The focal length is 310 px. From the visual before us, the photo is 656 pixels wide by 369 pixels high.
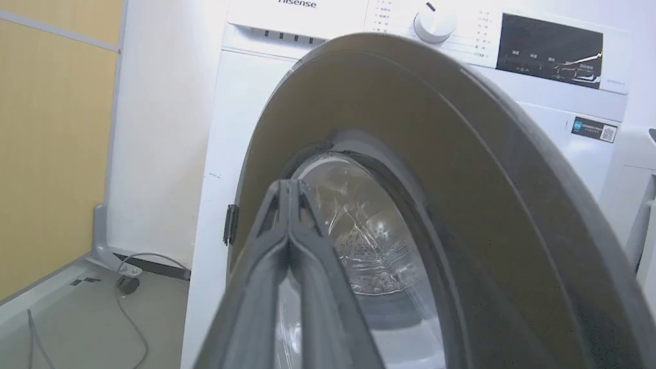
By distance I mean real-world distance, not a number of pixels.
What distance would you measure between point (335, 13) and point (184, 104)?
71.7cm

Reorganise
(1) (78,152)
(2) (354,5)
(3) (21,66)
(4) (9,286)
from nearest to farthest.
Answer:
1. (2) (354,5)
2. (3) (21,66)
3. (4) (9,286)
4. (1) (78,152)

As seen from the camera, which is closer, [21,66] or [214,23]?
[21,66]

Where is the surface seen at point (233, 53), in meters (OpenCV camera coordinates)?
(-0.144, -0.199, 0.453)

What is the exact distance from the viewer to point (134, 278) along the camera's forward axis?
98.1cm

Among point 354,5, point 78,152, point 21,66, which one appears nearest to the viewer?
point 354,5

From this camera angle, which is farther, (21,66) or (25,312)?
(25,312)

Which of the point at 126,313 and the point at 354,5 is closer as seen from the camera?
the point at 354,5

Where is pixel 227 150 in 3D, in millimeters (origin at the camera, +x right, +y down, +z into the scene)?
(-158, -52, 474)

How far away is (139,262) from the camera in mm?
1081

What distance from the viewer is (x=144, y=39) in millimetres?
931

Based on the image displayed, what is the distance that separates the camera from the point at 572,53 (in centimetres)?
46.4

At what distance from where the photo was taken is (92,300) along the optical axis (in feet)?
2.946

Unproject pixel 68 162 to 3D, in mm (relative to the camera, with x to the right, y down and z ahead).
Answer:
(-763, -63, 827)

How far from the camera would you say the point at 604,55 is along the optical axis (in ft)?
1.526

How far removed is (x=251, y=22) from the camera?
0.447m

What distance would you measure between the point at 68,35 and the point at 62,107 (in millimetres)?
195

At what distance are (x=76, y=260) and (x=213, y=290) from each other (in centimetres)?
76.3

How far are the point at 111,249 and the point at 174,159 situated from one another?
42.6 cm

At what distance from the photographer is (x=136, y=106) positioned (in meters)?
0.974

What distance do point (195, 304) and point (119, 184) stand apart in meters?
0.739

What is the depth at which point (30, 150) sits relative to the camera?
2.300 feet

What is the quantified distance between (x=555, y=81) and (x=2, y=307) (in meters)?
1.295
